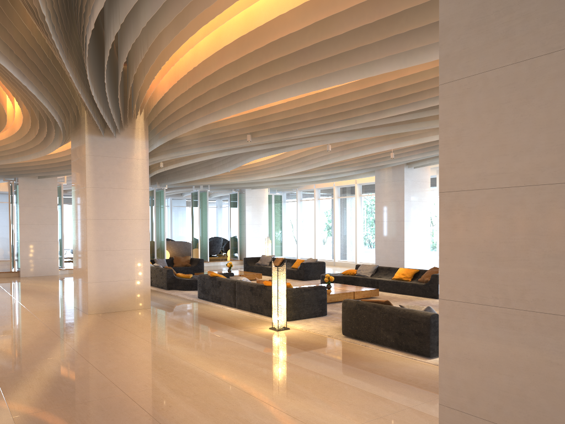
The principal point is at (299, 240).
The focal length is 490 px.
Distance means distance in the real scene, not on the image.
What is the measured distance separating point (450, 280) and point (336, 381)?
2881 millimetres

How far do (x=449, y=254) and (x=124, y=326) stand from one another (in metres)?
6.95

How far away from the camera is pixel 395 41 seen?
5.38 m

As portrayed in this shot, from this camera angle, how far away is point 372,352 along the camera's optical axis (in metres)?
6.57

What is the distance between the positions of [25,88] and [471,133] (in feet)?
20.8

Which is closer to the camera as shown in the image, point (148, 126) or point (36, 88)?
point (36, 88)

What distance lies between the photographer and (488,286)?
2627 millimetres

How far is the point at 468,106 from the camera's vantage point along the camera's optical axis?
8.87 feet

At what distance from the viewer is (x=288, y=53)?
584cm

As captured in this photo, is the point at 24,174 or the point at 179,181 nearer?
the point at 24,174

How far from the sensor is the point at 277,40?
19.6 feet

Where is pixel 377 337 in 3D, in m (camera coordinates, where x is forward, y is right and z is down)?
(6.84, 1.09, 1.36)

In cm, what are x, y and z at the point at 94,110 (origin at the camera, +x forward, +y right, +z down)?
(794, -333, -211)

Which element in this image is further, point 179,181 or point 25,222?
point 179,181

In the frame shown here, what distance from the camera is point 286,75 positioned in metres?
6.57

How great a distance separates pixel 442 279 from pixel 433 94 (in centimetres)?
505

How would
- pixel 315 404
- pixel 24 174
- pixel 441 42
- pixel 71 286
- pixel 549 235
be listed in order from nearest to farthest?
pixel 549 235 < pixel 441 42 < pixel 315 404 < pixel 71 286 < pixel 24 174

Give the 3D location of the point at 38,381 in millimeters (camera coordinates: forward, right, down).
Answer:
(5407, -2879, 1556)

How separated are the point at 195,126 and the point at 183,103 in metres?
0.71

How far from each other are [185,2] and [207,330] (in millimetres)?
5084

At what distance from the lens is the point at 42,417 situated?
4.36m

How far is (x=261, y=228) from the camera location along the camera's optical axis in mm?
23269

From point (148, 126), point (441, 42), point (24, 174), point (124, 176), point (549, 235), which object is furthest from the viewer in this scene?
point (24, 174)
